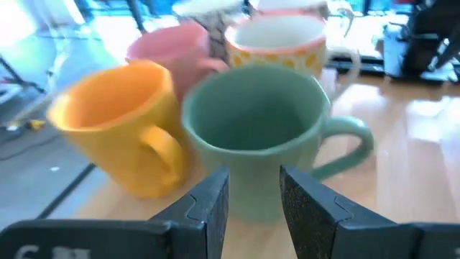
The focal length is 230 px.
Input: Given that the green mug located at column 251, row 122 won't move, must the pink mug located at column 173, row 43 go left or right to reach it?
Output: Right.
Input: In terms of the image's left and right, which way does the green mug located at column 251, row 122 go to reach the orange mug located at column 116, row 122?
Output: Left.
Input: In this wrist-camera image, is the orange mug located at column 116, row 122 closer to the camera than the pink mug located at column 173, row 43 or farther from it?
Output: Closer.
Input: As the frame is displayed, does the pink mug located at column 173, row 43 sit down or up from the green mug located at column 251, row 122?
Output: Up.
